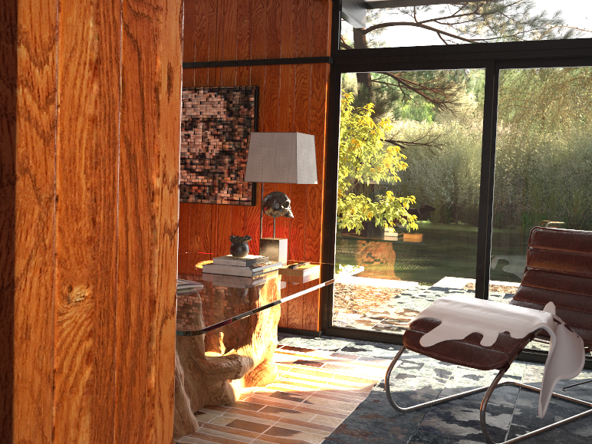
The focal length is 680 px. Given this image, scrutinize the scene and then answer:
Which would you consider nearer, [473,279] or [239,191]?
[473,279]

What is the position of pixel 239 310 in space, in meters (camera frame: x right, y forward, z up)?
(-0.20, 2.46, -0.32)

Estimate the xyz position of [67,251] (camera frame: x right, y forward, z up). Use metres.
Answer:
(-0.27, 0.81, -0.03)

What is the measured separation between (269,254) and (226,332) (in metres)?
0.54

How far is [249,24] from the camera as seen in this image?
494cm

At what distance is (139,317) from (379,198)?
385 cm

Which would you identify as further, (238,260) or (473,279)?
(473,279)

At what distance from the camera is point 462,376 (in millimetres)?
3986

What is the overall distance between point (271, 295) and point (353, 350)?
6.04ft

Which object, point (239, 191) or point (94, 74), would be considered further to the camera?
point (239, 191)

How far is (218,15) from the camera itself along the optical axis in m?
5.03

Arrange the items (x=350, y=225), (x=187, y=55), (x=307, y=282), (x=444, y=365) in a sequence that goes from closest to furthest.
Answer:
1. (x=307, y=282)
2. (x=444, y=365)
3. (x=350, y=225)
4. (x=187, y=55)

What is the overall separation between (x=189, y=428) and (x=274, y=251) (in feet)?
3.86

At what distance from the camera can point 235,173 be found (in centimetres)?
496

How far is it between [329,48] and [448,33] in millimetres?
819

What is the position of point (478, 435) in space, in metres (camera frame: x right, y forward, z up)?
(0.81, 3.07, -0.95)

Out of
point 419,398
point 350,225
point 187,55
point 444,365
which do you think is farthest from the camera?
point 187,55

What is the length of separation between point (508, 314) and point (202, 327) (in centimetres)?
159

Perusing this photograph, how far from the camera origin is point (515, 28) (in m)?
4.33

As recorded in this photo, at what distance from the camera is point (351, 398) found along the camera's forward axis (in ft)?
11.5

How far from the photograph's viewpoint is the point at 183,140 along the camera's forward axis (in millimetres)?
5117

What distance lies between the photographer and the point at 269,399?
344cm

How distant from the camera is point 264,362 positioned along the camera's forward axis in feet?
11.9
